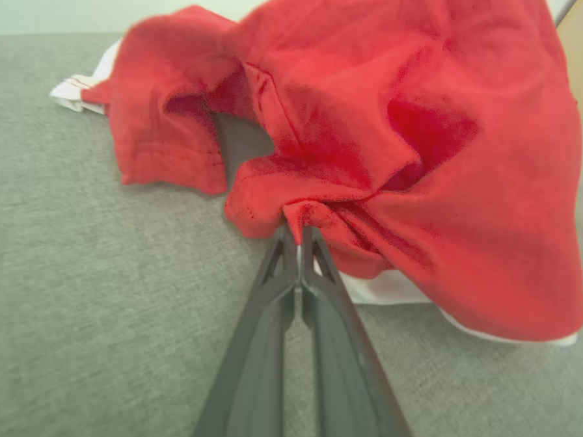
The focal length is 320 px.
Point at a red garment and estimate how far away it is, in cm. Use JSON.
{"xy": [395, 75], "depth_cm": 10.4}
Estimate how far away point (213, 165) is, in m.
0.14
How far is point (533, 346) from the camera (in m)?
0.14
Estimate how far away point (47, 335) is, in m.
0.09
